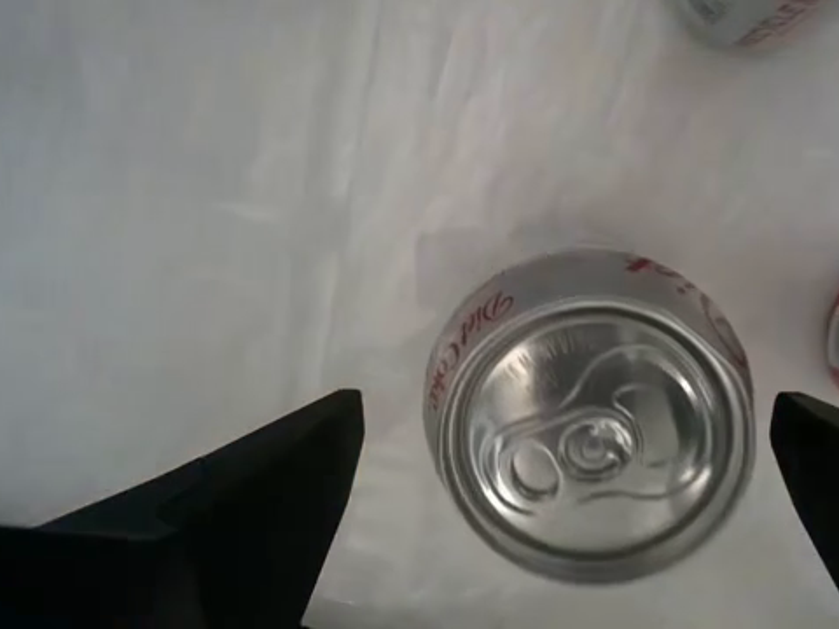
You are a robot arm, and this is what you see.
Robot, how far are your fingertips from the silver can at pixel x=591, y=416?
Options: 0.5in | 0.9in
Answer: 0.5in
